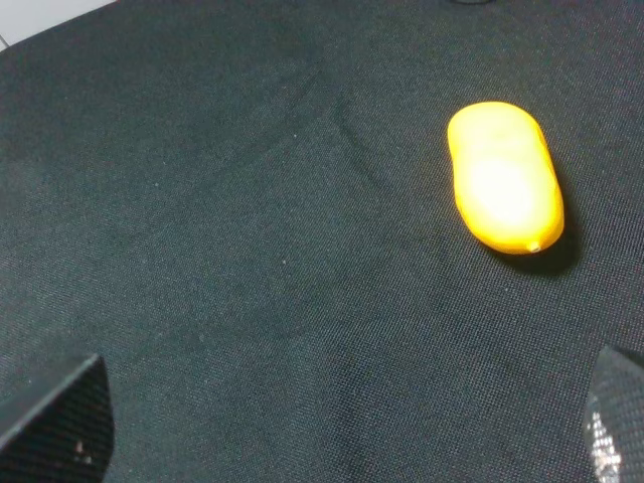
Guess how far the yellow-orange oval fruit @ column 504, row 176 is from the lens. Answer: 0.364m, roughly.
The surface at column 506, row 404 — depth? Answer: Roughly 0.341m.
Quick one: depth of the surface at column 560, row 35? Answer: About 0.481m from the camera.
between the surface at column 546, row 328 and the surface at column 324, row 246 which is further from camera Answer: The surface at column 324, row 246 is more distant.
Between the surface at column 301, row 279 and the surface at column 379, row 54, what's closest to the camera? Answer: I'd say the surface at column 301, row 279.
Say how far the surface at column 506, row 404 is from the yellow-orange oval fruit @ column 504, row 176. Answer: 0.131m
